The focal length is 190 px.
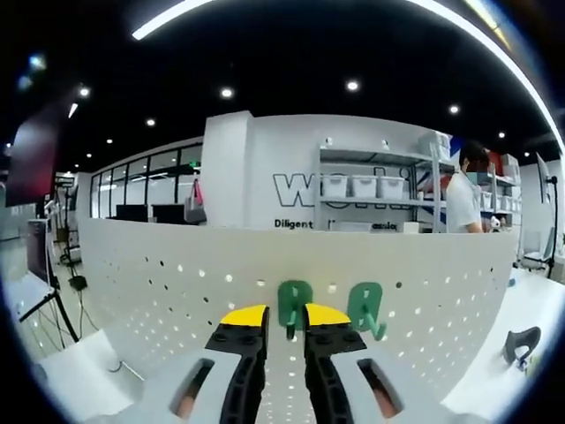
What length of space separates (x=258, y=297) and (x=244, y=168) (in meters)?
2.443

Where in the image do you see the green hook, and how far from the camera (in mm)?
(294, 305), 127 mm

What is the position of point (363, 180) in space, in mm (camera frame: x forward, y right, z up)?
(1867, 839, 407)

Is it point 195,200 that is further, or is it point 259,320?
point 195,200

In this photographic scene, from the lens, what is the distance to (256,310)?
0.087 m

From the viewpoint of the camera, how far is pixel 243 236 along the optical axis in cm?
13.1

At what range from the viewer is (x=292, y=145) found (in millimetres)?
2531

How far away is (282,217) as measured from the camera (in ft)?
8.418

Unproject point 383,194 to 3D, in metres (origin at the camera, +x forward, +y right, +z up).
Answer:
(1.825, 1.067, 0.256)

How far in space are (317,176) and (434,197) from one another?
1.467m

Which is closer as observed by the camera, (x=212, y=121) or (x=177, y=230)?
(x=177, y=230)

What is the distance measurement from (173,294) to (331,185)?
6.502ft

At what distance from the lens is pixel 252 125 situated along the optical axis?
2.549 meters

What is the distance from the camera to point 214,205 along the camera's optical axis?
2.421 meters

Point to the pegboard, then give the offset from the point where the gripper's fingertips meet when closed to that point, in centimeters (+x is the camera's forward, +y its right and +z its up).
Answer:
(160, 291), offset (2.4, -14.2, -2.2)

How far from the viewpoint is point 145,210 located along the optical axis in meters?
2.275

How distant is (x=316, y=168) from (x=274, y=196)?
0.868 meters

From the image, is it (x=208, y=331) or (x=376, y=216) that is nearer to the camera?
(x=208, y=331)

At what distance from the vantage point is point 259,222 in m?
2.608
